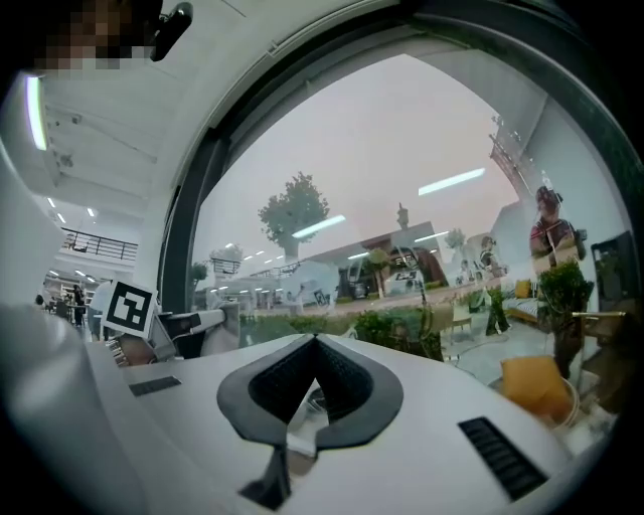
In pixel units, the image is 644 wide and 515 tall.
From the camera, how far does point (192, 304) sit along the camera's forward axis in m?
0.641

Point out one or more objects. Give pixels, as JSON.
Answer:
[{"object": "glass", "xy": [403, 151]}]

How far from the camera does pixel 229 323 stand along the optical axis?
24.8 centimetres
